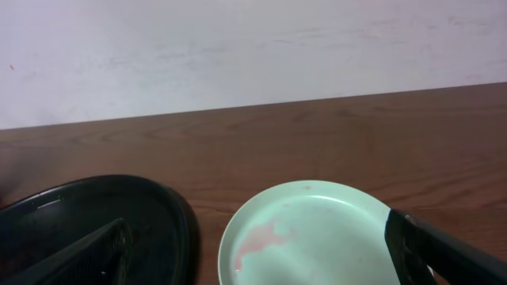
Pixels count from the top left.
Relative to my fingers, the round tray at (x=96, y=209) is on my left.
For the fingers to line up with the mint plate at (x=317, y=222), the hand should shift seven centimetres to the right.
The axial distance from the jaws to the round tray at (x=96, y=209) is twenty-three centimetres.
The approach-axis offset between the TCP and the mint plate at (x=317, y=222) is sixteen centimetres.
